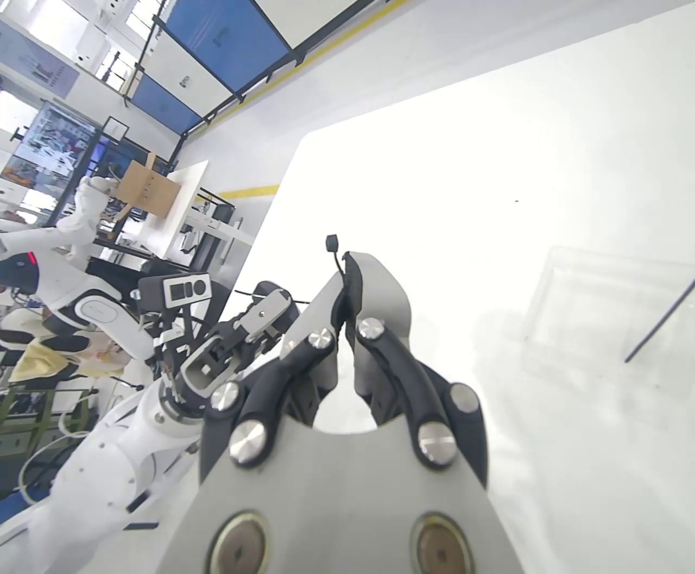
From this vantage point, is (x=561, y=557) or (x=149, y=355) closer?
(x=561, y=557)

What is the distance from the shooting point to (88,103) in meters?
3.275

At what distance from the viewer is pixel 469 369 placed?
263 millimetres

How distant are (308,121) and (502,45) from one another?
1.348 m

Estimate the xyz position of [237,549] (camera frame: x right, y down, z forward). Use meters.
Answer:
(-0.021, 0.050, 0.044)

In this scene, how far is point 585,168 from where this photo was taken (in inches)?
10.30

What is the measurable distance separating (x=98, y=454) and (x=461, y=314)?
0.404 meters

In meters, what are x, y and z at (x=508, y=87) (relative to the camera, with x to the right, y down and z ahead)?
(0.221, -0.265, 0.347)

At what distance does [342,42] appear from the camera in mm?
2026

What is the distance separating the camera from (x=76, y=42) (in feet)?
10.509

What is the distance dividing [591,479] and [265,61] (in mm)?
3629

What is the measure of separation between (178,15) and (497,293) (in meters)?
3.936

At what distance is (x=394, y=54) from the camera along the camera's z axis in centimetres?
158.3

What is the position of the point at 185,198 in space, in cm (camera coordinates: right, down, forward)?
(-87.4, -40.1, 127.3)

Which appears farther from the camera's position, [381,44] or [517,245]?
[381,44]

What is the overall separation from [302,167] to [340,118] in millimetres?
1369

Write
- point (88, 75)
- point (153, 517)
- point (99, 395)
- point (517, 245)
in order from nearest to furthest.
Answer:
point (517, 245) → point (153, 517) → point (99, 395) → point (88, 75)

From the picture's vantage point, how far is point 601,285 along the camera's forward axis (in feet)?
0.741

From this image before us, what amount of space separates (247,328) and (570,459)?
0.291 m

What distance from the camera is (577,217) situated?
25.3 centimetres

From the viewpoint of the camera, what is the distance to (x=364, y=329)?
0.085 metres

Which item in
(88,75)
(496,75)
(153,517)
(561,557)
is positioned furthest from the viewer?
(88,75)

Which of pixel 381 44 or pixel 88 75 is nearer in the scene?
pixel 381 44
